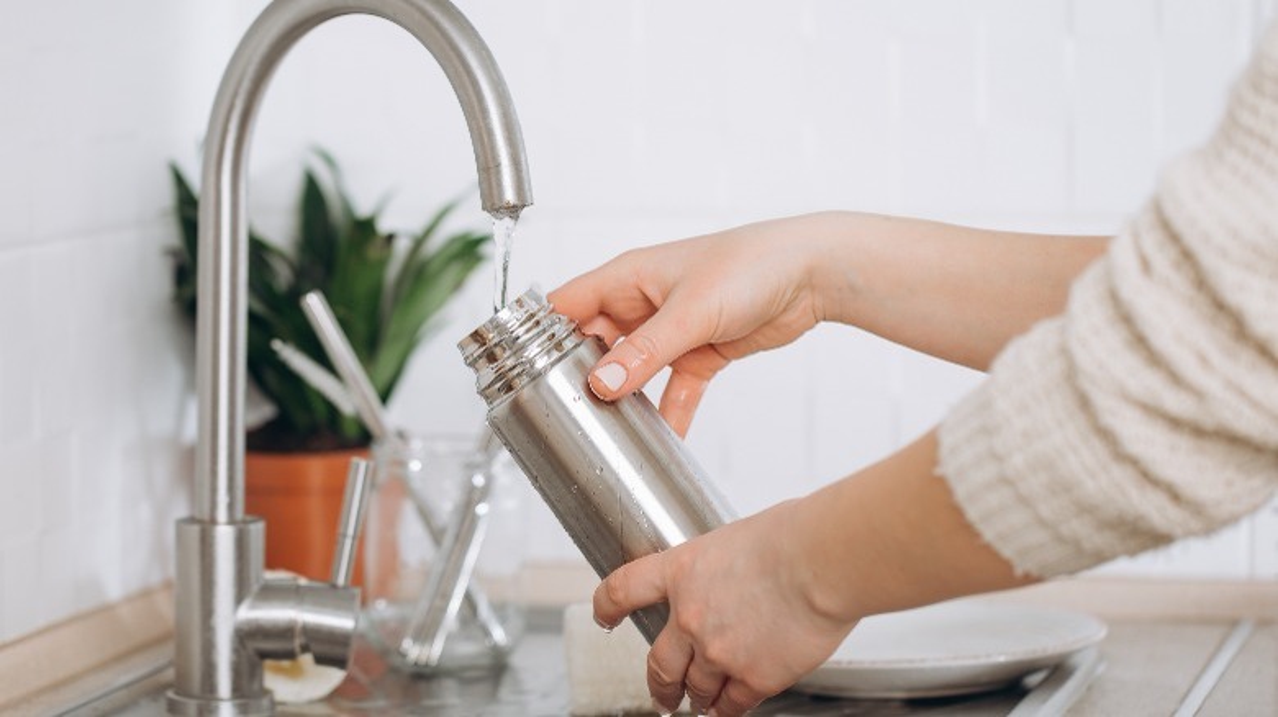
The terracotta flower pot near (300,508) and the metal utensil near (394,437): distance? Answer in cm.
12 cm
Estimate the camera's range to the metal utensil near (394,437). Answer in cm.
162 cm
Estimate the real-world distance between the white plate near (949,650) and the clear glass jar near (416,550). Answer in cm.
30 cm
